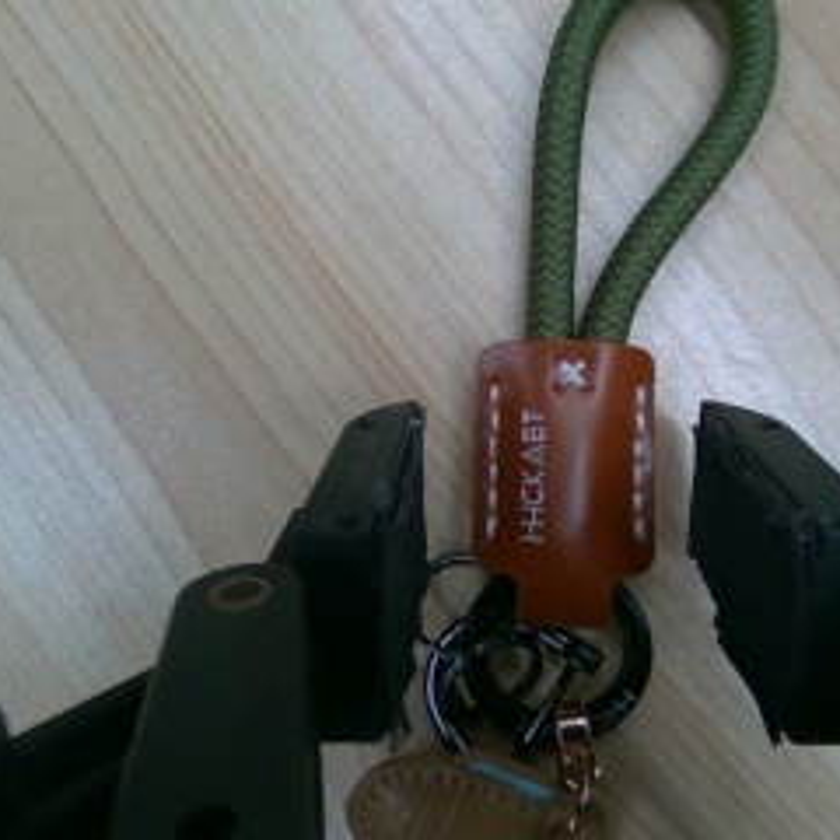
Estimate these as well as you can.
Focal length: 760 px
Determine whether the brown leather tag @ (x=561, y=512) is narrower than 4.3 cm. (yes/no) Yes
What is the length of the brown leather tag @ (x=561, y=512) at its widest or tallest, whichever is longer? (in cm) Roughly is fine. 4 cm
Tell me the distance from the viewpoint to the tan tag @ (x=467, y=796). (in cm) Roughly is fine. 10 cm
